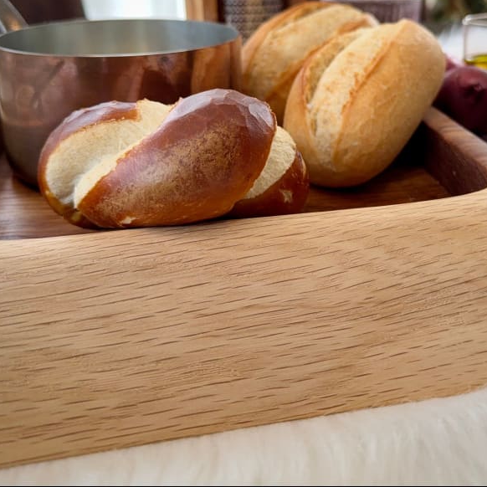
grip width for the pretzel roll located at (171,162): 5.8 cm.
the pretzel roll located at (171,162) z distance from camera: 50.9 cm.
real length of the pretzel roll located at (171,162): 13.1 cm.
